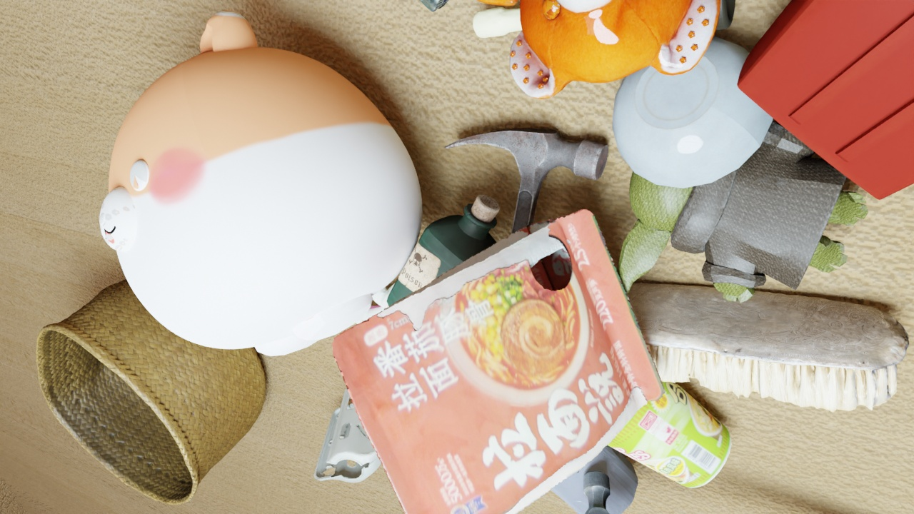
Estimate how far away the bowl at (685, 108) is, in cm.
43.6
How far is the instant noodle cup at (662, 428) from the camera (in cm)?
61.9
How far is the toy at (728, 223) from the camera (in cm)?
46.9
